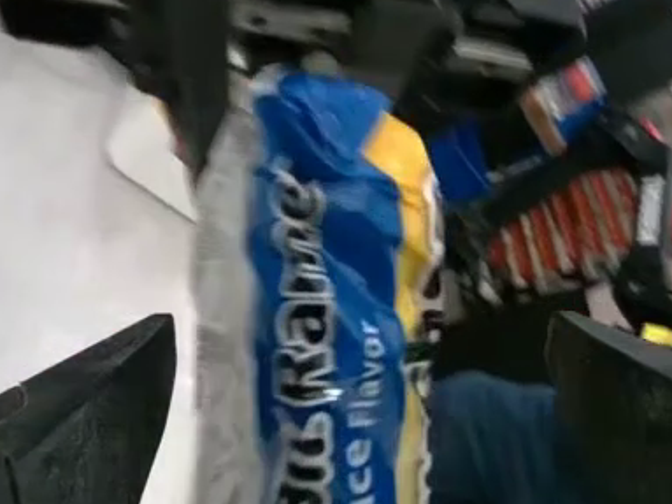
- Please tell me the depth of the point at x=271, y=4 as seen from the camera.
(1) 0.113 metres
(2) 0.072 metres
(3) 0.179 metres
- (3) 0.179 metres
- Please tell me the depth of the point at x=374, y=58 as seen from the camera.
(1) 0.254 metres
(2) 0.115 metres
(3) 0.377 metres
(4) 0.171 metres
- (4) 0.171 metres
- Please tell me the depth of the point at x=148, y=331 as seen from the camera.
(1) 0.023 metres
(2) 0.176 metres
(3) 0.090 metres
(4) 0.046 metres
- (3) 0.090 metres
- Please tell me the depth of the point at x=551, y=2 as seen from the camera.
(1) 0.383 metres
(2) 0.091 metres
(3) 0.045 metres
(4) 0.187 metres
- (4) 0.187 metres
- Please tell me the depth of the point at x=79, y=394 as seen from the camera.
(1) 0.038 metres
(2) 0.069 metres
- (2) 0.069 metres
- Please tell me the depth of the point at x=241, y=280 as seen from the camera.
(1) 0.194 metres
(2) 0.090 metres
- (2) 0.090 metres
